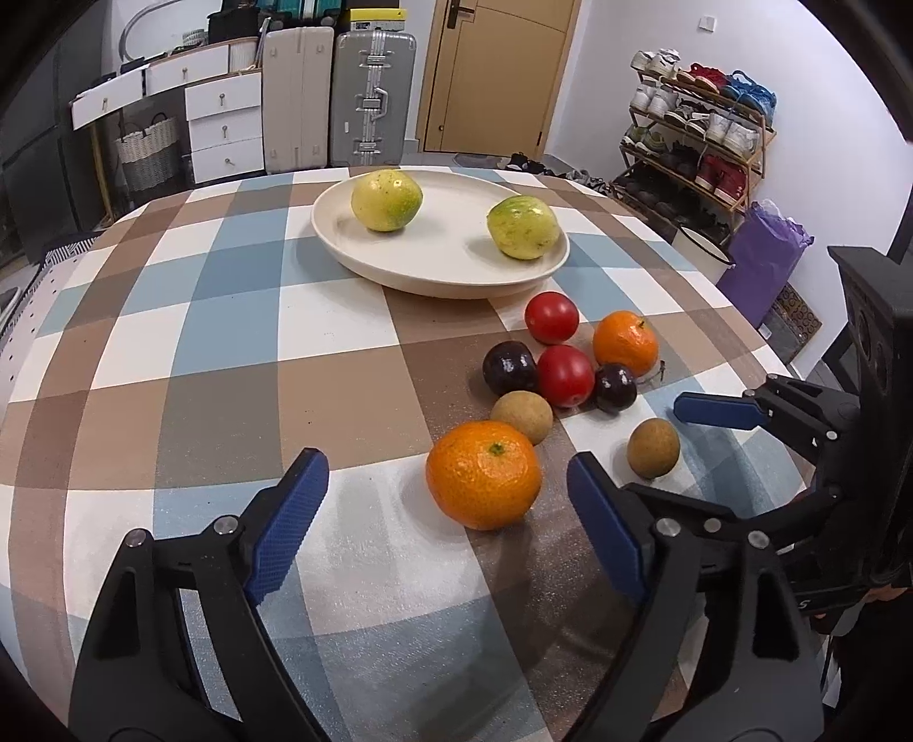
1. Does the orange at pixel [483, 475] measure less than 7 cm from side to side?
yes
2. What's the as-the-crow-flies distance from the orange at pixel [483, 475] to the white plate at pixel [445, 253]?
18.5 cm
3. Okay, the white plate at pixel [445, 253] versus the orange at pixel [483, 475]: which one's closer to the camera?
the orange
